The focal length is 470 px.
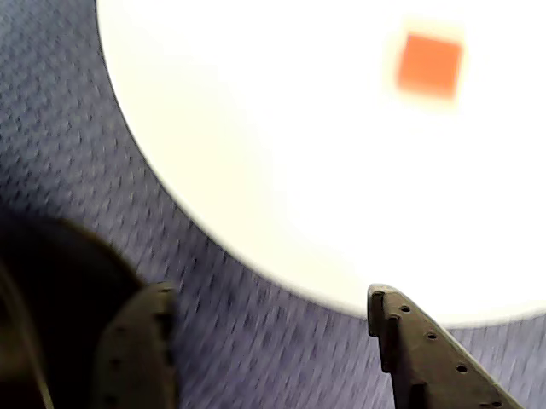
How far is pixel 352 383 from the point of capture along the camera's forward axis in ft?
0.614

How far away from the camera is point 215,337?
202mm

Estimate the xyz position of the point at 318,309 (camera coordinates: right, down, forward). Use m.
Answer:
(0.005, 0.045, 0.193)

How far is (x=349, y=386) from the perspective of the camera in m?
0.187

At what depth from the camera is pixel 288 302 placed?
19.5 cm

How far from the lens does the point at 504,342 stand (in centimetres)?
17.3

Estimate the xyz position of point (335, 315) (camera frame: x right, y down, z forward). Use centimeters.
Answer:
(1.2, 4.8, 19.1)

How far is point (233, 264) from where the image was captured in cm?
20.3

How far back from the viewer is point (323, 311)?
7.57 inches

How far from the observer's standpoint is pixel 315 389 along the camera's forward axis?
188 mm

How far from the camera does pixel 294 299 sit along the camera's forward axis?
0.639 ft
